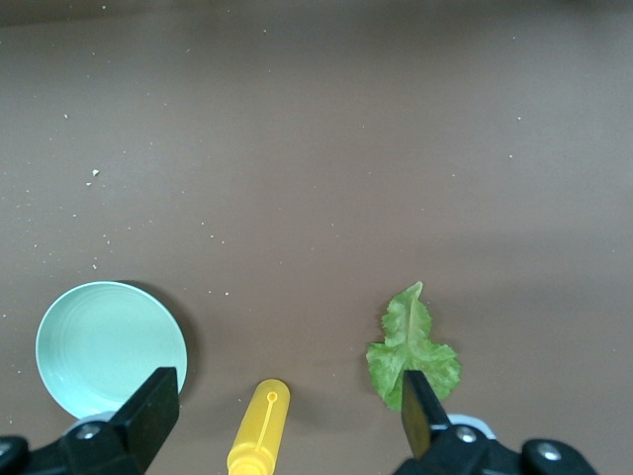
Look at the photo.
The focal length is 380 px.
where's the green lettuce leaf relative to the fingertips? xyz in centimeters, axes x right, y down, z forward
(12.3, 7.9, 32.1)
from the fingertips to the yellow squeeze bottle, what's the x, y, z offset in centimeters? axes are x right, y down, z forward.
(-5.3, 14.7, 20.5)
